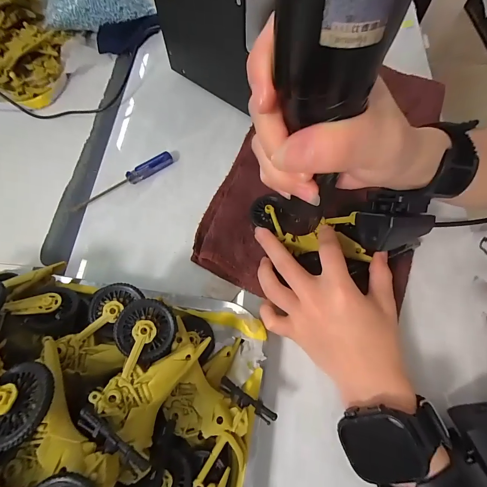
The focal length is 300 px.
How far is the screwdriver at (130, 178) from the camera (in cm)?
31.9
